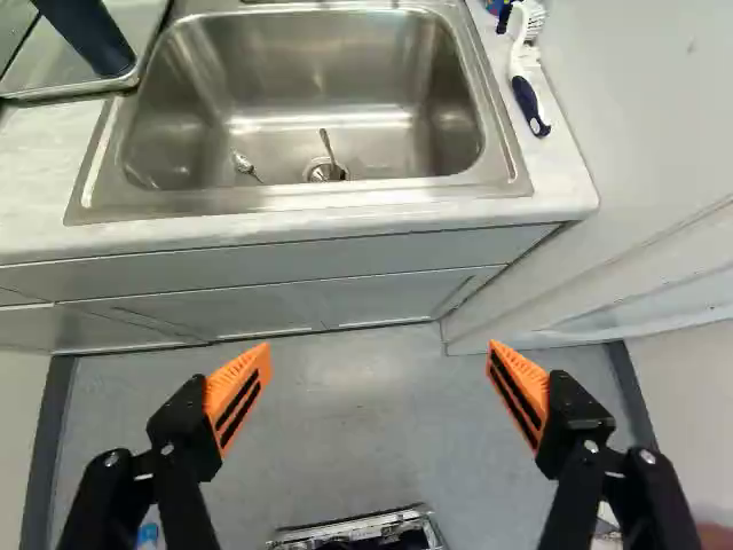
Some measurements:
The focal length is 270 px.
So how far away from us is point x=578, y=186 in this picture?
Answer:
around 0.387 meters
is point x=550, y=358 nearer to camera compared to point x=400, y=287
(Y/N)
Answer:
N
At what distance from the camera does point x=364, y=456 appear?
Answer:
around 1.018 meters
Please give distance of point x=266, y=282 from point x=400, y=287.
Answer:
around 0.287 meters
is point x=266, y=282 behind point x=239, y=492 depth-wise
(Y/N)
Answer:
N
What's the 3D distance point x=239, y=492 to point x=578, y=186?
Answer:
around 1.298 meters
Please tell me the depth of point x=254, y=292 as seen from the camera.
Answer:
around 0.557 meters
